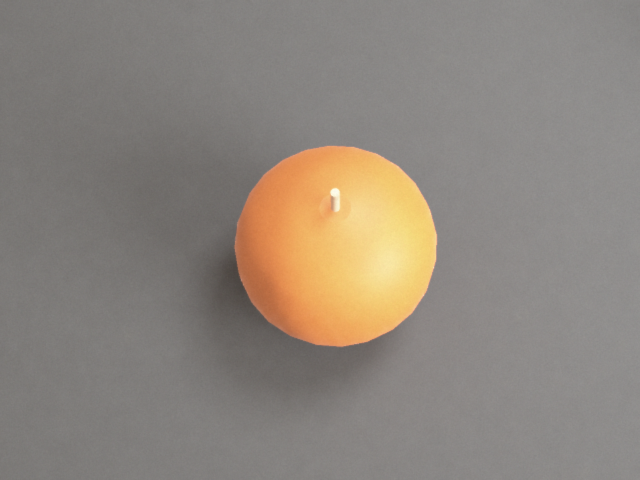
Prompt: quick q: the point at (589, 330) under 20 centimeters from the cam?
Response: no

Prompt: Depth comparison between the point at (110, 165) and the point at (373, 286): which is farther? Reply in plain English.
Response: The point at (110, 165) is further.

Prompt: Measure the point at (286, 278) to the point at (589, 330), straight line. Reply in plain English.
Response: Around 11.1 centimeters.

